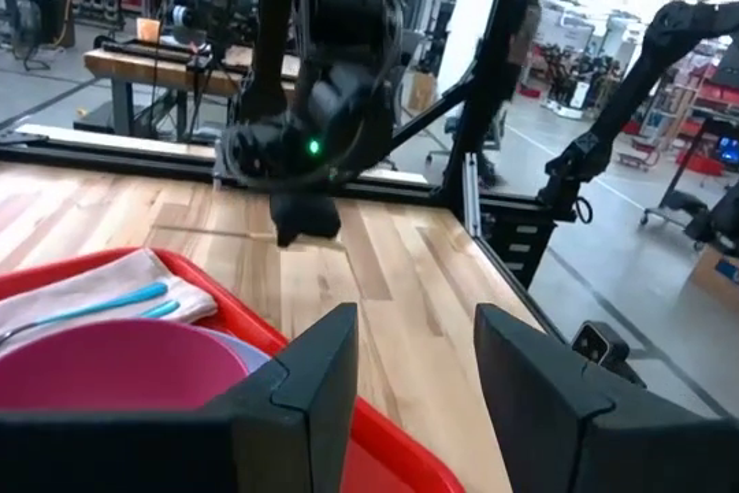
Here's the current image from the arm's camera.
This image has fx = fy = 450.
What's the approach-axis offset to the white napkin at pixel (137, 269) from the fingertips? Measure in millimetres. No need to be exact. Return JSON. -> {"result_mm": 336}
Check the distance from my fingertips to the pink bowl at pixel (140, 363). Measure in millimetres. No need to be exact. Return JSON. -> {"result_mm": 270}
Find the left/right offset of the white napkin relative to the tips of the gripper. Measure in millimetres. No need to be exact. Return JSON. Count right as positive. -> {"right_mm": -270}
